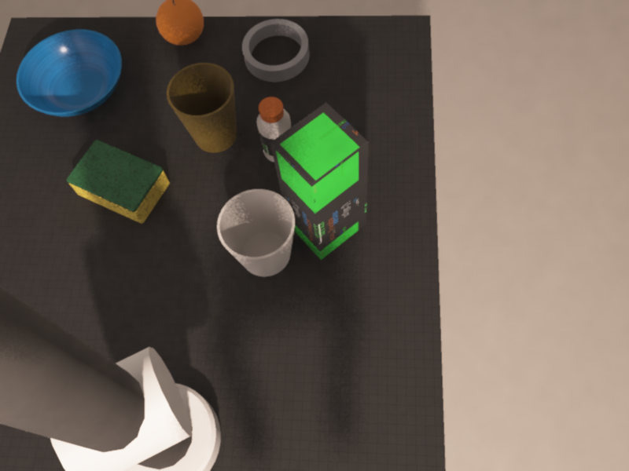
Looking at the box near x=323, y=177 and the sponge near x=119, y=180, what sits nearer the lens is the box.
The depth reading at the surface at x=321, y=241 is 75.8 centimetres.
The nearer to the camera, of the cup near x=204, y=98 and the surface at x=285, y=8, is the cup near x=204, y=98.
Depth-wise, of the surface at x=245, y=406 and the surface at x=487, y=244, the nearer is the surface at x=245, y=406.
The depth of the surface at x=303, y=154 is 64.4 centimetres.
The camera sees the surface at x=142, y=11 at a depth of 205.1 centimetres.
